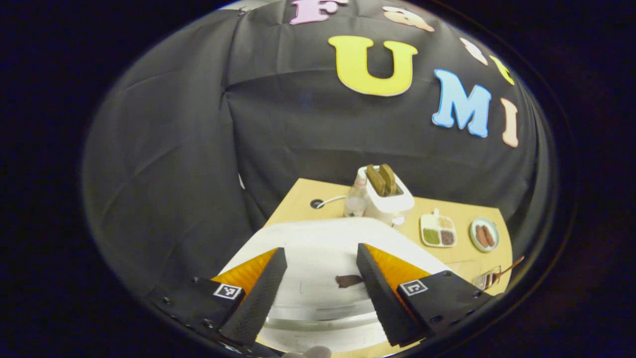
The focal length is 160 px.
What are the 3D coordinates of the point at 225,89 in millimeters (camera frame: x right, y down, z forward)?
(-472, -518, 589)

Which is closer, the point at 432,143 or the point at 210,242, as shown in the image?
the point at 432,143

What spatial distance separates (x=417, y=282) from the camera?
2.55 inches

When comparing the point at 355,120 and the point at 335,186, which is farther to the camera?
the point at 335,186

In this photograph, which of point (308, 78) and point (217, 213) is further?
point (217, 213)

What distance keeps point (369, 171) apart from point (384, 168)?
55mm

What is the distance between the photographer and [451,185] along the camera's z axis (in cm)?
63.2

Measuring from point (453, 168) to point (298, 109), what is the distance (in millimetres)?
808

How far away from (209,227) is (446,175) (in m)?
1.264

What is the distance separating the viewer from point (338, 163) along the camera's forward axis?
0.724m

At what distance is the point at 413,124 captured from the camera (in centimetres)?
54.0

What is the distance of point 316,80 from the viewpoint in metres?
0.532

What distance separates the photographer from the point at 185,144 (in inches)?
19.22

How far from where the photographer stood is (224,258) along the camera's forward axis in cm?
74.8

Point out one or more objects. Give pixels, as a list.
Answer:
- wire chopstick holder (485,281)
- lid (318,244)

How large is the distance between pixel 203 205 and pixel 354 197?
695 mm

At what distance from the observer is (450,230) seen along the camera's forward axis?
1.459 feet

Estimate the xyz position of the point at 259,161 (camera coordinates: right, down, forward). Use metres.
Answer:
(-0.315, -0.110, 0.820)
